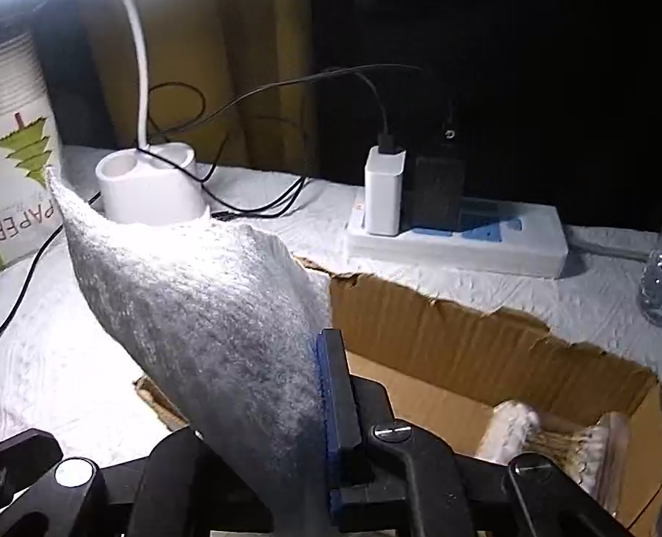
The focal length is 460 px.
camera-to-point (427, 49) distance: 59 cm.
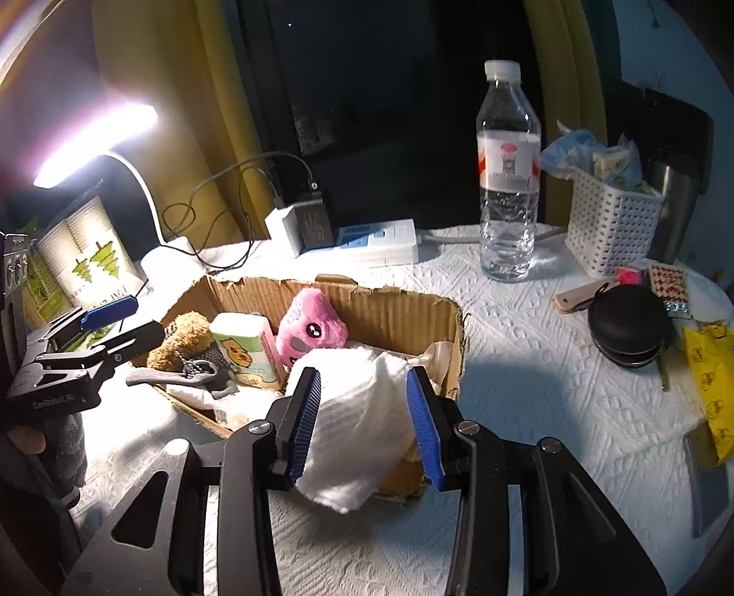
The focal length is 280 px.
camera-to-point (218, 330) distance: 20 cm.
